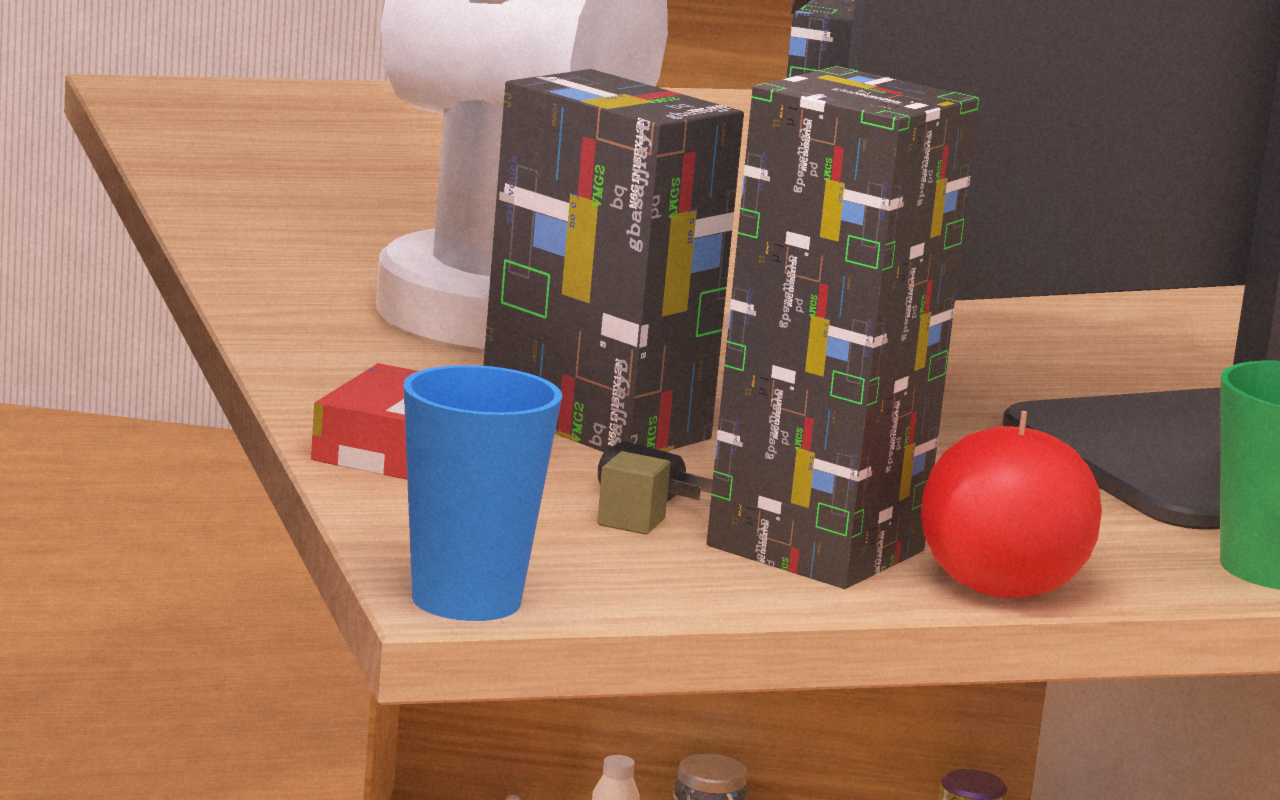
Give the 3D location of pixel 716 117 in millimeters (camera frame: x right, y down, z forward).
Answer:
(36, -134, 1538)

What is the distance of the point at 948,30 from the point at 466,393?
29.3cm

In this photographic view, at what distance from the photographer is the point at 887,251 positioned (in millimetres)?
1375

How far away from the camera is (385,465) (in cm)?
150.8

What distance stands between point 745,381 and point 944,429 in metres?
0.251

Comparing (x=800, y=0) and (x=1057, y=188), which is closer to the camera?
(x=1057, y=188)

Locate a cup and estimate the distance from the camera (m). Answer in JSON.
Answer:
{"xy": [475, 485], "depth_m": 1.322}

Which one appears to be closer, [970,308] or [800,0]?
[970,308]

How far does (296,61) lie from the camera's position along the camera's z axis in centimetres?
426.9

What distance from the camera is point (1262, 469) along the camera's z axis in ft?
4.763

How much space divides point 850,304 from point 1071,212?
0.656ft

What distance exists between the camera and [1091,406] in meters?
1.679

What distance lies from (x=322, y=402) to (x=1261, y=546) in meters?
0.435

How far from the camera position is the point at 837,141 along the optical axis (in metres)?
1.375

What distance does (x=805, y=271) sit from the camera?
1398mm

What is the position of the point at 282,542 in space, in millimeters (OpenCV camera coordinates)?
(-443, 177, 4032)

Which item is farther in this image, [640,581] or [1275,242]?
[1275,242]

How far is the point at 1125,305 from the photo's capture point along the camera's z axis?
1912mm
